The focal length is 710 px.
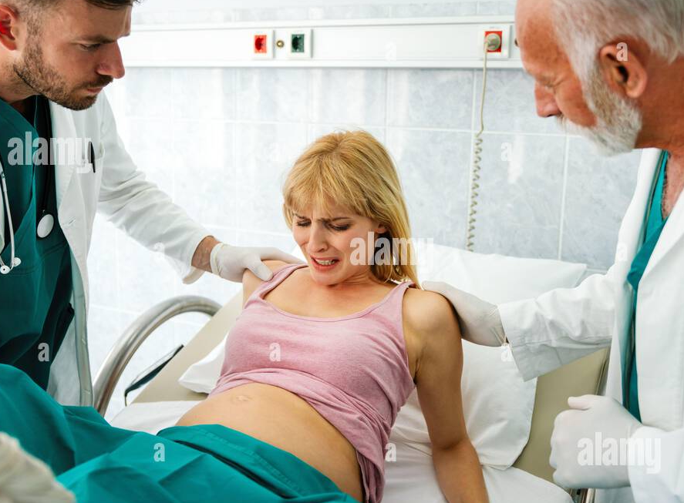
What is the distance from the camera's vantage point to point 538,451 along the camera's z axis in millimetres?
1737

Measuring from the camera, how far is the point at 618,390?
4.29 feet

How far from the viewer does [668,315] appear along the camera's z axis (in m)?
1.08

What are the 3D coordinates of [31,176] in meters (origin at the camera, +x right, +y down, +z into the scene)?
(-0.75, -0.18, 1.77)

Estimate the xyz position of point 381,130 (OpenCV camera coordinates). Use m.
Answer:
(0.14, -0.42, 2.47)

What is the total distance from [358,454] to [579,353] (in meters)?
0.55

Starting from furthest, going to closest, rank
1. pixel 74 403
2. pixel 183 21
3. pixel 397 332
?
pixel 183 21, pixel 74 403, pixel 397 332

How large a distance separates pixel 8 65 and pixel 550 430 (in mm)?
1524

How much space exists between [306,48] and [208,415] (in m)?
1.46

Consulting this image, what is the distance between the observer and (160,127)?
297cm

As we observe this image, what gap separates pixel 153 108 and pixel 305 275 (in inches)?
56.9

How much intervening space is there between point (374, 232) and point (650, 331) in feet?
2.59

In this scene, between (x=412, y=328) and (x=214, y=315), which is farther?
(x=214, y=315)

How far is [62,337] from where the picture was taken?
2.01m

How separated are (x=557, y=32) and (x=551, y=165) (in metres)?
1.18

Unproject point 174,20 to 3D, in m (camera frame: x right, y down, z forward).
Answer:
(-0.64, -0.88, 2.82)

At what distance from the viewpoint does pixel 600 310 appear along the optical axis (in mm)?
1477

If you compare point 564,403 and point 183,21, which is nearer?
point 564,403

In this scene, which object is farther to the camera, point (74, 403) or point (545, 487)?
point (74, 403)

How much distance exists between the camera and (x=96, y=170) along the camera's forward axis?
77.3 inches

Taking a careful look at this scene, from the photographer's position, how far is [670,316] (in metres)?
1.08

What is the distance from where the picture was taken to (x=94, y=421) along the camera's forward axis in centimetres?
133

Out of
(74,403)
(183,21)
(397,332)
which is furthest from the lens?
(183,21)
